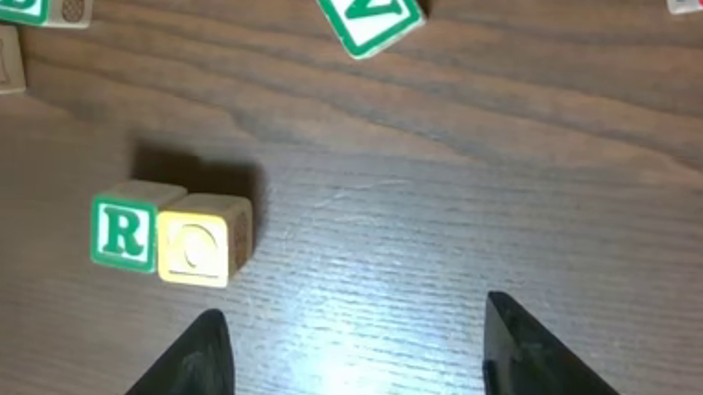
Input: In this wrist-cam shot, is the yellow-faced cube at x=205, y=225 right of the fingers? (Y/N)
Output: N
Input: What left-right shift would put the TCP in line with the green block at x=368, y=4? Use inches. Digits only. Use signs: + is left.
Output: -0.4
Input: Tool tip moves 3.6 inches along its heading. Still short of the yellow-faced cube at x=205, y=225 afterwards? (Y/N)
Output: Y
Input: Gripper vs the green block at x=368, y=4 in the camera picture: move up or move down to point straight at it?
Output: up
